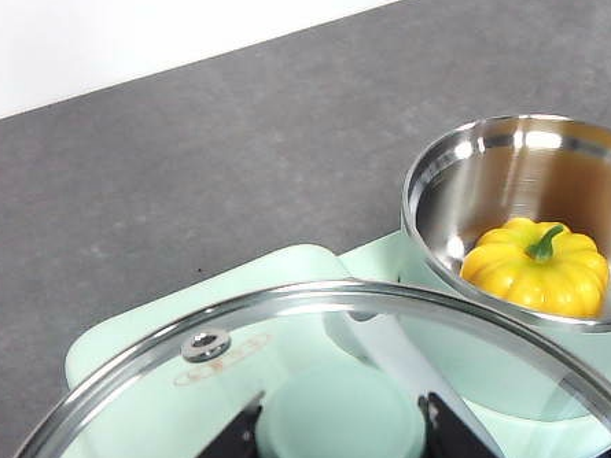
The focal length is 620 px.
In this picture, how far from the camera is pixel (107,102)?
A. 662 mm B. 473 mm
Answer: A.
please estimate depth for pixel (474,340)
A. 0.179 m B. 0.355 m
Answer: A.
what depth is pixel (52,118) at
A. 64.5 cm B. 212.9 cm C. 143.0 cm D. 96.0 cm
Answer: A.
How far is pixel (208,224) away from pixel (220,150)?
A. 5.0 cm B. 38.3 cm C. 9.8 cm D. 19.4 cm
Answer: C.
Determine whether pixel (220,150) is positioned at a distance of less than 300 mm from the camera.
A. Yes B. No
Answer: B.
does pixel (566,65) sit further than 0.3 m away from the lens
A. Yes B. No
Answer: A.
